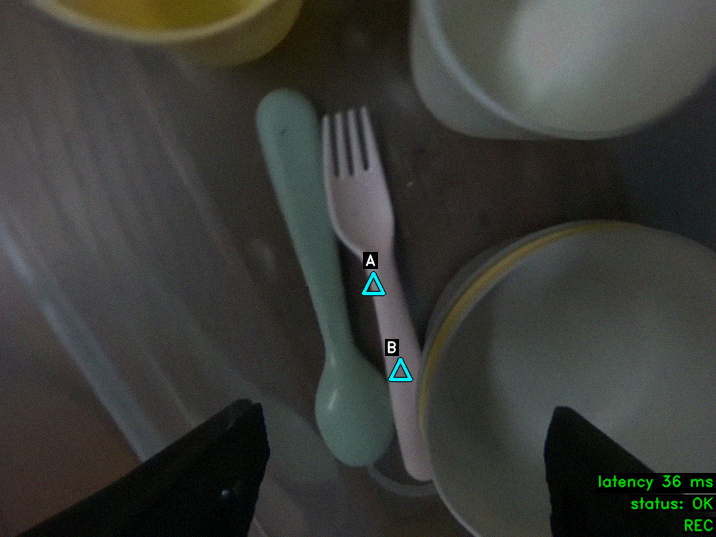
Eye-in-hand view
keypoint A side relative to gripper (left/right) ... left
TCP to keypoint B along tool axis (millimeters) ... 92
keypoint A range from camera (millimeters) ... 197
